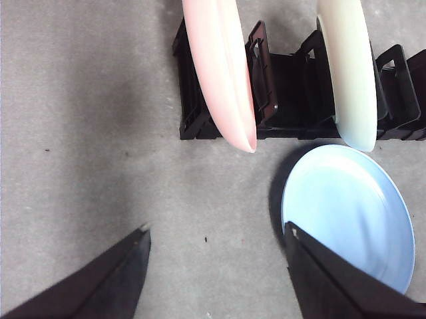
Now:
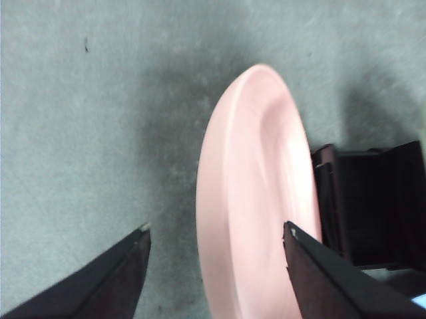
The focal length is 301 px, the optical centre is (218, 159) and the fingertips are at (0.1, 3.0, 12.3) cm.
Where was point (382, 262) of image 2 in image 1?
[294, 129]
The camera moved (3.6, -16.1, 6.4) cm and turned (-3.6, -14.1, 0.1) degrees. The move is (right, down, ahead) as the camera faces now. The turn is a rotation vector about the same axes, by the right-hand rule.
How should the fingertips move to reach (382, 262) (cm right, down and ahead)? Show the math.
Same point in image 1: (294, 129)
Lens distortion: small
Corrected for the turn = (294, 129) rotated by (3.6, 14.1, -0.1) degrees = (381, 105)
Parallax in y = 105 − 262 = -157 px
Pixels from centre = 105 − 159 = -54 px
Depth = (focal length × move down − pixels from centre × move ahead) / parallax = (301 × (-16.1) − (-54) × 6.4) / (-157) = (-4846.1 − (-345.6)) / (-157) = -4500.5 / (-157) = 28.7 cm
Right of the camera = (x − centre x) × depth / focal length = (382 − 218) × 28.7 / 301 = 15.6 cm
Down from the camera = (y − centre y) × depth / focal length = (262 − 159) × 28.7 / 301 = 9.8 cm
Offset = (right, down, depth) − fingertips = (15.6, 9.8, 28.7) − (0.1, 3.0, 12.3) = (15.5, 6.8, 16.4) cm
Is that point where the fingertips would close? no
